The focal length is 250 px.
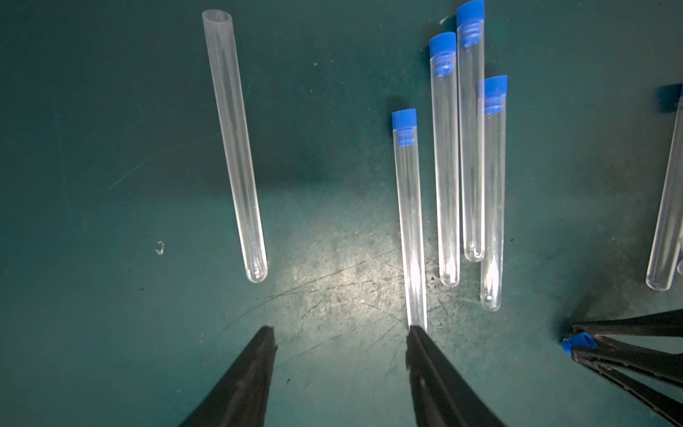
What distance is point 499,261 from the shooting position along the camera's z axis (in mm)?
189

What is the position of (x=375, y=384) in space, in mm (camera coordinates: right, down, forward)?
(27, 126, 198)

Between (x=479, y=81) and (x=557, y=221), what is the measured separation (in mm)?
120

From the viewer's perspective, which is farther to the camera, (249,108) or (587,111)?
(587,111)

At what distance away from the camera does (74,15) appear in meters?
0.128

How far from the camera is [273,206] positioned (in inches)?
6.32

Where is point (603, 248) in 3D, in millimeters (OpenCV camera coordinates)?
(213, 27, 201)

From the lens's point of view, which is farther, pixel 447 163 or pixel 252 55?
pixel 447 163

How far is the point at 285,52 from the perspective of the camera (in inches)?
5.67

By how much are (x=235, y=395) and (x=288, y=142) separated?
0.125m

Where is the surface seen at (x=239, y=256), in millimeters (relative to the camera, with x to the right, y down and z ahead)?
(-68, 27, 164)

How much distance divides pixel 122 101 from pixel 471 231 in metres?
0.235

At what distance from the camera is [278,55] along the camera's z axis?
0.144m

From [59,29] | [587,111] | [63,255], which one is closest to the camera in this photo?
[59,29]

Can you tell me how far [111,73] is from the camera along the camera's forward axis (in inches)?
5.33

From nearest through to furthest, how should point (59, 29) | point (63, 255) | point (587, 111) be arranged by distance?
point (59, 29) < point (63, 255) < point (587, 111)

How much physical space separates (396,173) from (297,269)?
3.60 inches

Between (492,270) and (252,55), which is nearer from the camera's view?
(252,55)

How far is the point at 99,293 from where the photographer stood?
15.8cm

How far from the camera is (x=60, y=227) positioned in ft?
0.483

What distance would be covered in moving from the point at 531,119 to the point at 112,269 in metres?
0.294

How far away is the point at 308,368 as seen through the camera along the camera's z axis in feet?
0.616

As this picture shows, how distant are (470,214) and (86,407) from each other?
0.970ft
